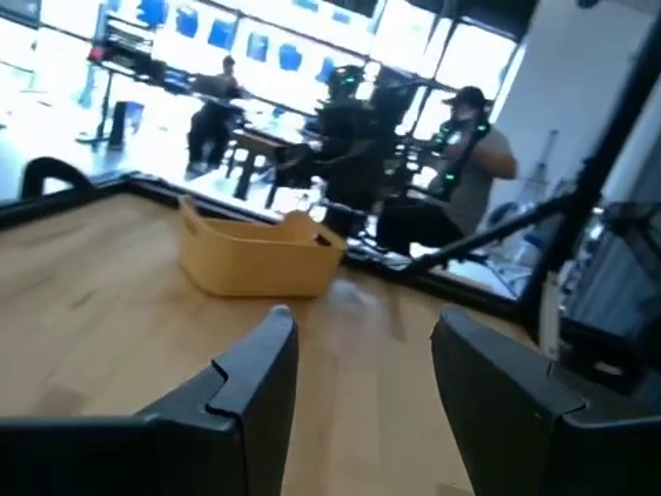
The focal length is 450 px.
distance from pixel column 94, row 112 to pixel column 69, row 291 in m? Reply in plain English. 3.91 m
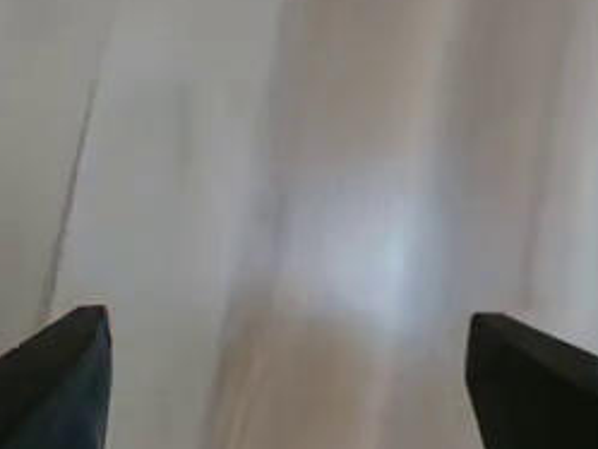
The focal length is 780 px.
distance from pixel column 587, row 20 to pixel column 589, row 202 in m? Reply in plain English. 0.05 m
